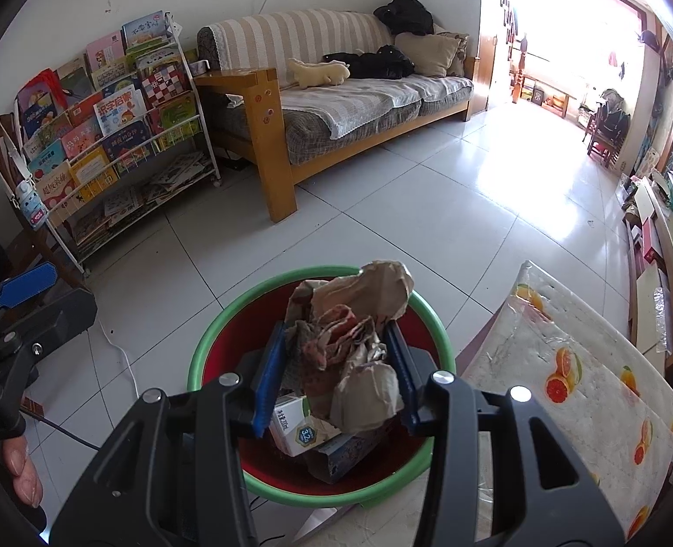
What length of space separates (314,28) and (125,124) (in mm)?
1116

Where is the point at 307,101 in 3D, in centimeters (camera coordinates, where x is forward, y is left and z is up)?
(94.1, 12.2, 70.8)

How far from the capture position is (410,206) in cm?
109.0

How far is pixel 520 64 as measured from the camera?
2.10 metres

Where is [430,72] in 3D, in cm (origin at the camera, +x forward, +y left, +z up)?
(135.3, -64.3, 134.4)

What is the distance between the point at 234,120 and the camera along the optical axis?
101.3 cm

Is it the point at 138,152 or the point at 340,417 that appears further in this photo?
the point at 138,152

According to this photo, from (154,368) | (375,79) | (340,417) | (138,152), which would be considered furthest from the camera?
(375,79)

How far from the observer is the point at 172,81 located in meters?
0.80

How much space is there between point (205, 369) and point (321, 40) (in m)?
1.68

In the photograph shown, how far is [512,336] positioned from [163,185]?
1.45 meters

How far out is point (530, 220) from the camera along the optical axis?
103.5 cm

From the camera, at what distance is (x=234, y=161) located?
1292 mm

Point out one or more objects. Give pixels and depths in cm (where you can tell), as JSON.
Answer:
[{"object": "fruit-print cloth", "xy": [568, 379]}, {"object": "crumpled brown paper wad", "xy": [350, 335], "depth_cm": 9.6}]

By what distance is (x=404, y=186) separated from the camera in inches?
46.36

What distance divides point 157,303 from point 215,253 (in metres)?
0.30

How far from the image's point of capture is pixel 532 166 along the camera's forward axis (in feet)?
4.53

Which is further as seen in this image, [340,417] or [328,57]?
[328,57]
